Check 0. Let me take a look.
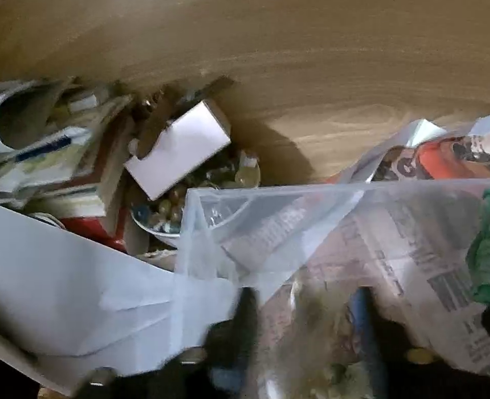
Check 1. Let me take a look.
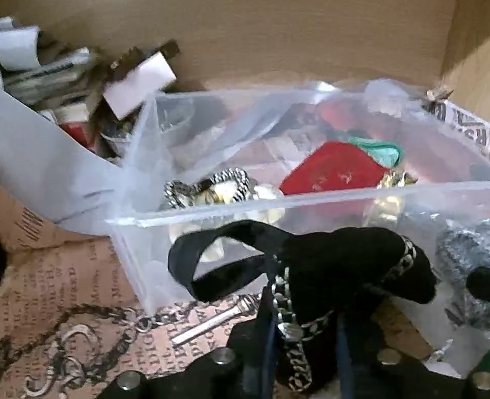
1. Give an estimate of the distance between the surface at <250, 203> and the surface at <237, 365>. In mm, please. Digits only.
79
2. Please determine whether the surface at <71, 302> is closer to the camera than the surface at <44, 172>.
yes
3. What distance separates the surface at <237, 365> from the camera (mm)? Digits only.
77
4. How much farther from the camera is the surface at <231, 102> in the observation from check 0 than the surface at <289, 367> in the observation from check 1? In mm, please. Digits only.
162
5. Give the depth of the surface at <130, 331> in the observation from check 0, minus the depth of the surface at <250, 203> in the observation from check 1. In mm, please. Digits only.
49
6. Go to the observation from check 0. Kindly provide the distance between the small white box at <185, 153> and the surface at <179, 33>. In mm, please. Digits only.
101
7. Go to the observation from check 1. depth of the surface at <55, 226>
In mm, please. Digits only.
194
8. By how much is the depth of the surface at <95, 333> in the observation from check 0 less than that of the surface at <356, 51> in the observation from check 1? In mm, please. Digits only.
207
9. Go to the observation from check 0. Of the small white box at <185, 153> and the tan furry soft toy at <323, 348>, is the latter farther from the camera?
no
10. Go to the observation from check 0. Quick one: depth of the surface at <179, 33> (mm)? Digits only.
222
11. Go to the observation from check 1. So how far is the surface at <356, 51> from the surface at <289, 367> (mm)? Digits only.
421
